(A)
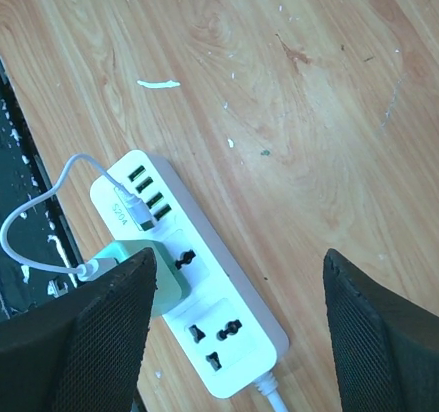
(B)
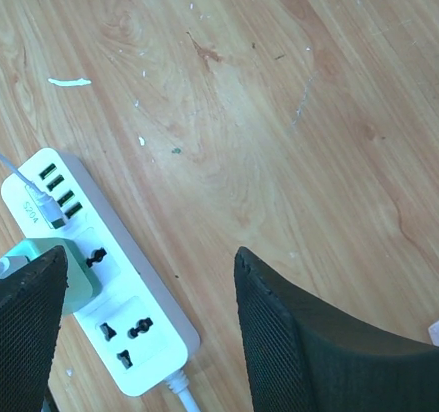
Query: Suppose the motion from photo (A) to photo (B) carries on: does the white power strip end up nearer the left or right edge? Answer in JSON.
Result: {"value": "left"}
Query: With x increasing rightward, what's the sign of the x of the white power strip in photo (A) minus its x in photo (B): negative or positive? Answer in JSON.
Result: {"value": "positive"}
